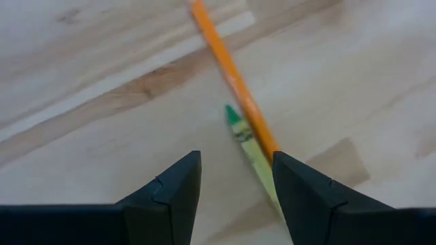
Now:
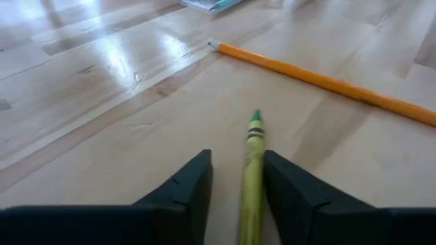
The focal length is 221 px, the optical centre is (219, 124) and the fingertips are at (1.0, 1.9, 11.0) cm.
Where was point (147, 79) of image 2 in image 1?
[135, 64]
